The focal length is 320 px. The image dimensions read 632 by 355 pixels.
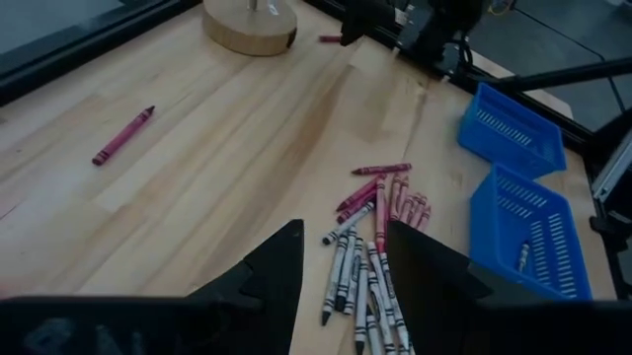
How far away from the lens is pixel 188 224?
298mm

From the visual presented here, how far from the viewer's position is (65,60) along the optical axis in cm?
34.4

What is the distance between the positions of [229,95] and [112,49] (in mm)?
150

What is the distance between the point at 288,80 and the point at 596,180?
55.5 cm

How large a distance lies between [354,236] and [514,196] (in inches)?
9.70

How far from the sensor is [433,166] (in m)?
0.455

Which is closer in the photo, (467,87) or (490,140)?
(490,140)

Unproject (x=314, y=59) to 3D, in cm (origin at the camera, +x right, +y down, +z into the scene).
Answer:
(-0.6, -19.4, 51.3)

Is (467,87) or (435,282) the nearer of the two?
(435,282)

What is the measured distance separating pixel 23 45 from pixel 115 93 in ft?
0.312

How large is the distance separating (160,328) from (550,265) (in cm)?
46.1

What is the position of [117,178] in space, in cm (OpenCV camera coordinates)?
(-19.0, -0.1, 30.1)

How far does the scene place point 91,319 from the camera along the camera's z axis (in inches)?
1.35

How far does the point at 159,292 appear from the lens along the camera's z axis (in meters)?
0.258

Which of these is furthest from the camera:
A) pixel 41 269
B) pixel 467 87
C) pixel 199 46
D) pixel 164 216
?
pixel 467 87

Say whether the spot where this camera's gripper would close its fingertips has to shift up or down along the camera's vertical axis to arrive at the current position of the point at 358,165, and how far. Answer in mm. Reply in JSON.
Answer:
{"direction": "up", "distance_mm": 39}

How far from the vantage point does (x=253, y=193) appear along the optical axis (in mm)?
338

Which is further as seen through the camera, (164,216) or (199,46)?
(199,46)

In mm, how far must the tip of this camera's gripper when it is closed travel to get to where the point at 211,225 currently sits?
225

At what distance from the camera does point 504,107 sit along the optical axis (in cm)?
53.3

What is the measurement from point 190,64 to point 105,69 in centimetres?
9.7

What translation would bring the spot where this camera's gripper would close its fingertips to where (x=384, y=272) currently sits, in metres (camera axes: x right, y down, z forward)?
(0.058, 0.075, 0.216)

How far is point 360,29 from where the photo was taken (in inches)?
18.01

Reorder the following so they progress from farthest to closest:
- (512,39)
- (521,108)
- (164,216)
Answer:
(512,39), (521,108), (164,216)

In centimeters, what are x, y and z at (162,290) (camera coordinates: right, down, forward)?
(-12.7, 9.0, 26.0)

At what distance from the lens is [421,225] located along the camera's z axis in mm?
376

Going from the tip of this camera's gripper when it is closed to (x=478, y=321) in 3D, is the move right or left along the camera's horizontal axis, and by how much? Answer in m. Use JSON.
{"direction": "right", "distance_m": 0.018}
